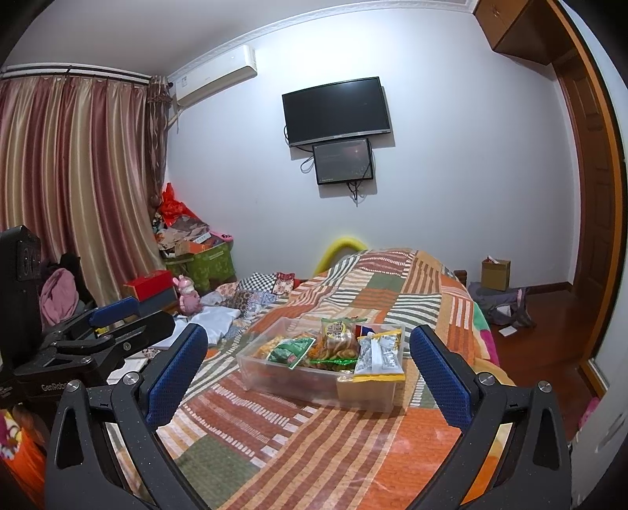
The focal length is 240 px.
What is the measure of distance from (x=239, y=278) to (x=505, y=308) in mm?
2148

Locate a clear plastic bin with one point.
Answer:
[259, 373]

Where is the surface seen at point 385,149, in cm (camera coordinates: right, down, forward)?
(54.7, -77.3, 149.7)

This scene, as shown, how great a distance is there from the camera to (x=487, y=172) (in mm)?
1296

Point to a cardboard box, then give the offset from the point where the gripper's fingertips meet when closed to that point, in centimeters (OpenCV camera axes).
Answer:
(495, 274), offset (120.4, 5.1, 107.1)

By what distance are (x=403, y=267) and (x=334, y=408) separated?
602 mm

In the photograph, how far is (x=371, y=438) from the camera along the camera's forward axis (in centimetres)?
24.4

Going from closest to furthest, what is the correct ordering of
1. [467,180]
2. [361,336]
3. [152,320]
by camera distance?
1. [152,320]
2. [361,336]
3. [467,180]

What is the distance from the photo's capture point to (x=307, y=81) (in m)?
1.483

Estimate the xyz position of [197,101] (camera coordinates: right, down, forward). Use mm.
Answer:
(-1045, -1521, 1785)

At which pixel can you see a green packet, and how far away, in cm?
(291, 350), 33.7 cm

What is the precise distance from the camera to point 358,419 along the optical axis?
0.284 metres

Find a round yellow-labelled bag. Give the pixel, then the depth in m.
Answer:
[338,333], 0.350 m

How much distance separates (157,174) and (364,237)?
198.4 centimetres

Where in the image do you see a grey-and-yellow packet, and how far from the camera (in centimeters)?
[379,361], 28.3 centimeters

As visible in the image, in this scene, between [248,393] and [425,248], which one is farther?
[425,248]

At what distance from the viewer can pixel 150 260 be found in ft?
5.539

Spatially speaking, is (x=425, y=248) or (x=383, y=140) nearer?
(x=383, y=140)

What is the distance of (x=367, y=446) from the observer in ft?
0.764

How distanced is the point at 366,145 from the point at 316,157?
35.9 cm

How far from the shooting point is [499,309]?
116.4 centimetres

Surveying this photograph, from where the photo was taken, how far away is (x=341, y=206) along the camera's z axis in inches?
67.70
